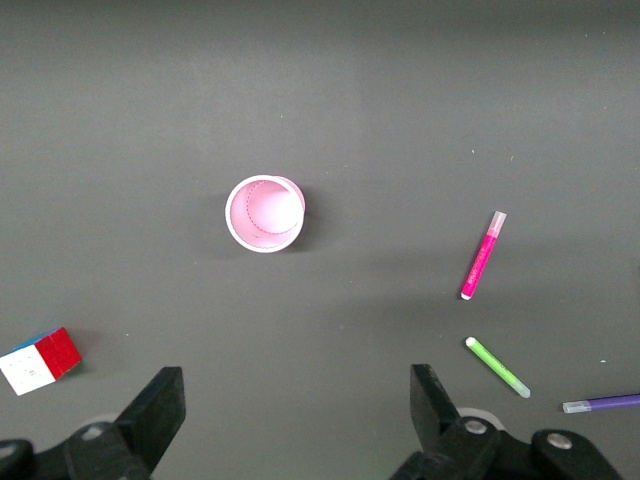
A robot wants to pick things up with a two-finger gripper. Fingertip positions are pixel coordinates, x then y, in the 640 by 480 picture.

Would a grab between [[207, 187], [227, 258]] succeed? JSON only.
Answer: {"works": false, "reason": "misses"}

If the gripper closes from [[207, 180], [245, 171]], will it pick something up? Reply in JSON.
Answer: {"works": false, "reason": "finger_hits_object"}

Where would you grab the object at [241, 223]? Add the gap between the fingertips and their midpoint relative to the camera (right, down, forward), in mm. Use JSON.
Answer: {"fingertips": [[221, 230], [258, 222]], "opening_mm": 47, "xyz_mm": [-102, -22, 476]}

